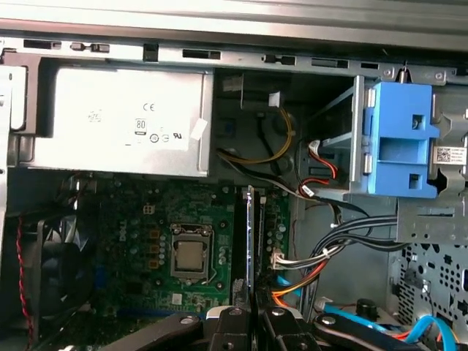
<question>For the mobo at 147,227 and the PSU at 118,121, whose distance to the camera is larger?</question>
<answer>Looks like the mobo.</answer>
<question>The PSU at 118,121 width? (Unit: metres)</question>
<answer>0.075 metres</answer>
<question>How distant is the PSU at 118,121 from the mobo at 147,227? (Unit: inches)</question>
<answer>Somewhere around 6.9 inches.</answer>
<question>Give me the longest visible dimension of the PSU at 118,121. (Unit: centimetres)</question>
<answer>Approximately 11.5 centimetres.</answer>
